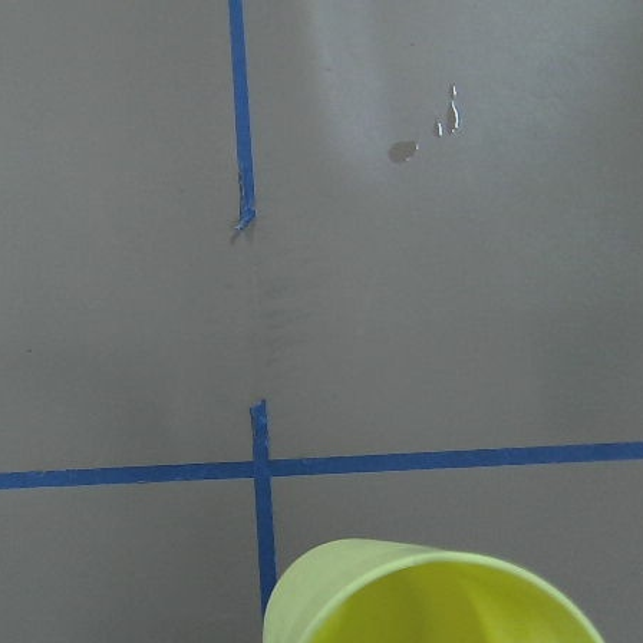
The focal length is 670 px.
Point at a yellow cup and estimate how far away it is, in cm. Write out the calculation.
Position in the image: (490, 630)
Endpoints: (266, 614), (582, 614)
Size in pixels = 582 − 266 = 316 px
True size ≈ 9.5 cm
Distance = focal length × true size ÷ size in pixels = 670 × 9.5 ÷ 316 = 20.1 cm
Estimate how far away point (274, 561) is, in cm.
38.2
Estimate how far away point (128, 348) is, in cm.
42.0
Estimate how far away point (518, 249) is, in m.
0.416
